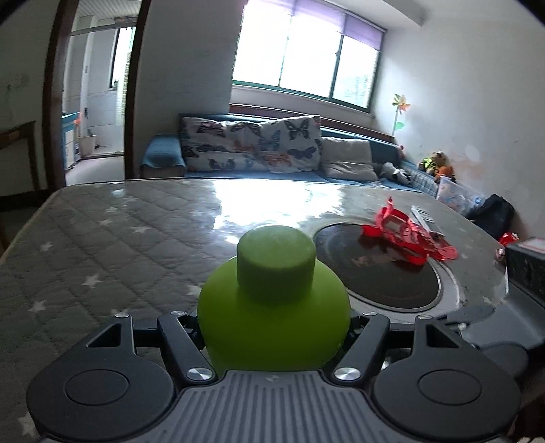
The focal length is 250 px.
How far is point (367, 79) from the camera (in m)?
2.634
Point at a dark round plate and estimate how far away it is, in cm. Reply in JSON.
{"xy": [371, 268], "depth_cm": 34.0}
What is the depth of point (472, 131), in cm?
159.2
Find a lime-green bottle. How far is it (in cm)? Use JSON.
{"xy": [273, 308], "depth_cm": 9.4}
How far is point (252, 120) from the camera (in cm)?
175.7
